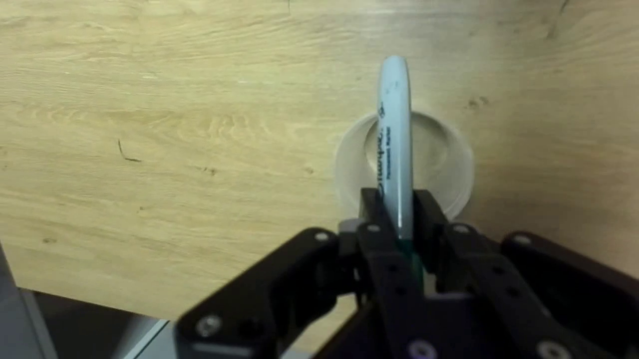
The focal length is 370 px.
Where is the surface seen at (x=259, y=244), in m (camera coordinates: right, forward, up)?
(-0.079, 0.462, -0.080)

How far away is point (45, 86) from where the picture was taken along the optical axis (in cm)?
46.1

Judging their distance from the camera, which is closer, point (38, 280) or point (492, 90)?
point (492, 90)

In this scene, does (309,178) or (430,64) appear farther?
(309,178)

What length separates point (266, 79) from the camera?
378 millimetres

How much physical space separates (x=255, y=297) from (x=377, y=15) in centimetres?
30.4

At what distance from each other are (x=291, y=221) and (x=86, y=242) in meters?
0.337

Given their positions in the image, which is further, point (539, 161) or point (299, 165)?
point (299, 165)

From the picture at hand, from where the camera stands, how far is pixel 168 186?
1.527ft

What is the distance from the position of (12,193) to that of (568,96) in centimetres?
72.1

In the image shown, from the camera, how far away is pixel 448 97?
33.8 centimetres

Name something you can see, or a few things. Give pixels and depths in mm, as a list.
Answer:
- marker [396,134]: 160 mm
- cup [452,174]: 336 mm

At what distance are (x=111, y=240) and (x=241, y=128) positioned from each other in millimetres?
286

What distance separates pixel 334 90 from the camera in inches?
14.30

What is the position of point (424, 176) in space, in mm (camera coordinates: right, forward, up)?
(103, 372, 4)

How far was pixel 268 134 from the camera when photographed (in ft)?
1.317

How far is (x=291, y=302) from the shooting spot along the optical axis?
10.5 centimetres

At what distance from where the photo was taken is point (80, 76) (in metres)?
0.441
